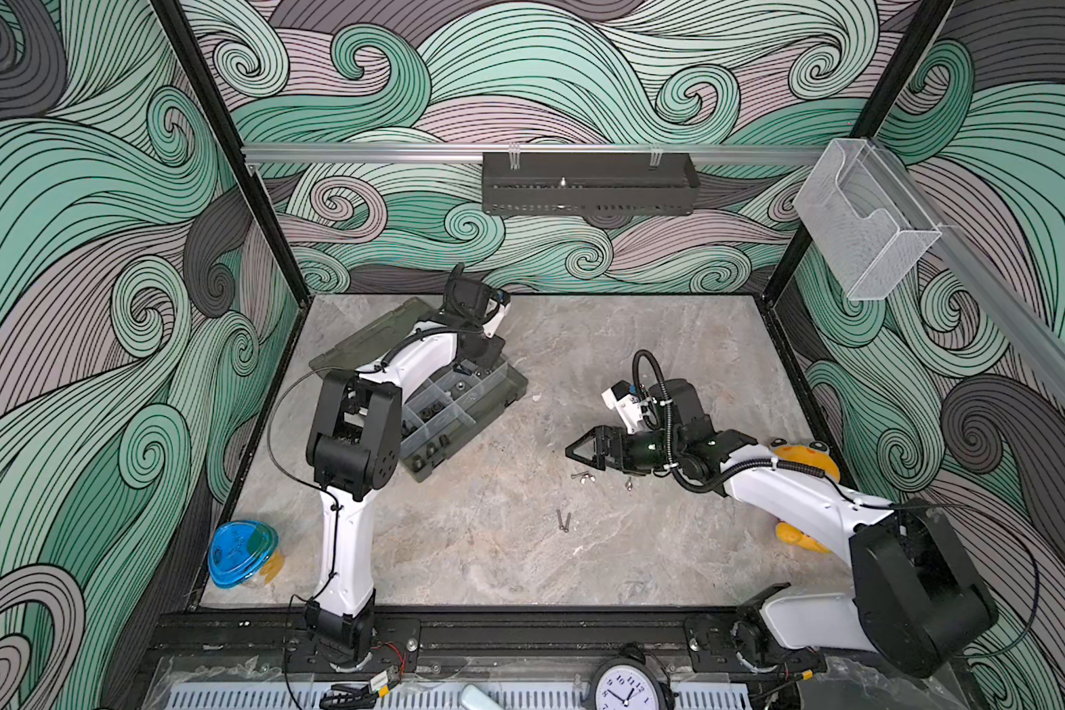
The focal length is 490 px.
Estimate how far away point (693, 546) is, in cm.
85.1
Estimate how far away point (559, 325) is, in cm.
118.1
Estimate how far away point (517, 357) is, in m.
1.12
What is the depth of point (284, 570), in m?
0.82
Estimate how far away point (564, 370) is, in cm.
109.7
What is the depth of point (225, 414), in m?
0.96
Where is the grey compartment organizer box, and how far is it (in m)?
(460, 402), 0.978 m
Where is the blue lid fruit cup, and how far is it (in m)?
(243, 553), 0.744 m
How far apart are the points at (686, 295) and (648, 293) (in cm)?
9.6
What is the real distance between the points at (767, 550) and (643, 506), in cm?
21.4
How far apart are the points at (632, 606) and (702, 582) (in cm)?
12.4
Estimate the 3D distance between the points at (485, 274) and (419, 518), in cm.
60.2
